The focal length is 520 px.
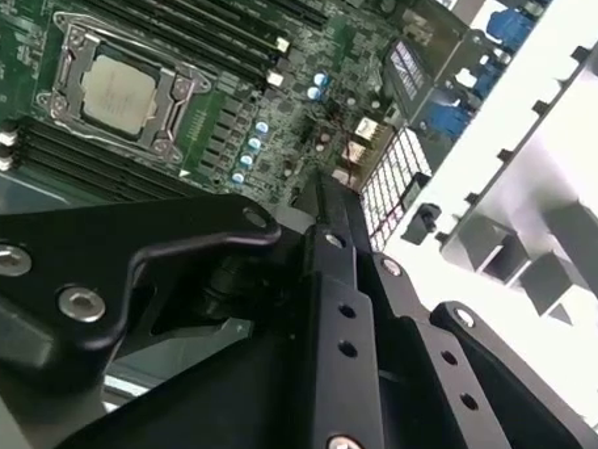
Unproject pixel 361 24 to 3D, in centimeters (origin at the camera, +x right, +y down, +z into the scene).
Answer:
(3.7, -12.1, 31.4)

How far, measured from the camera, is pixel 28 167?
0.366 m

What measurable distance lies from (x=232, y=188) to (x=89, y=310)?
30.6 centimetres

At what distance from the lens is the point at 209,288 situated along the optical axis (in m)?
0.109

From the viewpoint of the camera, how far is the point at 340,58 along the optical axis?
0.325 m

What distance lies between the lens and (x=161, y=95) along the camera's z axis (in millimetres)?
333

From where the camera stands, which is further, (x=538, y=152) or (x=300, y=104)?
(x=538, y=152)

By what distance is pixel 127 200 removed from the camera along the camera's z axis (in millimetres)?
381

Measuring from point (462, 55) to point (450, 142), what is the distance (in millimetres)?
36

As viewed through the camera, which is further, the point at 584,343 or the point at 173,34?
the point at 584,343

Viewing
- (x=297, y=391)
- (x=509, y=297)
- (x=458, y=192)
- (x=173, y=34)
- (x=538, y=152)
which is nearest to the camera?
(x=297, y=391)

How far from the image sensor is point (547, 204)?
0.389m

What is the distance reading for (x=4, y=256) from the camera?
0.074m

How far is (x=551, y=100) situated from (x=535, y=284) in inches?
5.70

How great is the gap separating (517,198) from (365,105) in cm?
14.1

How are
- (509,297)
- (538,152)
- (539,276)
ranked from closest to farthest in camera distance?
(538,152)
(539,276)
(509,297)

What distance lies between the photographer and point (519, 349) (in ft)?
1.558

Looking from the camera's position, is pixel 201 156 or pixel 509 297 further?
pixel 509 297

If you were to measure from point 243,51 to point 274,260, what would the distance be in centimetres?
23.9

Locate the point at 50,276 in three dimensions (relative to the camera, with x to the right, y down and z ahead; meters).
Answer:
(-0.036, 0.008, 0.075)

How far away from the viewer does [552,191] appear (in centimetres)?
38.3

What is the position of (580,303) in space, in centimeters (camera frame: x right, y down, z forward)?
(23.6, 6.6, 43.4)

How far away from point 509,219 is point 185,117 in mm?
251
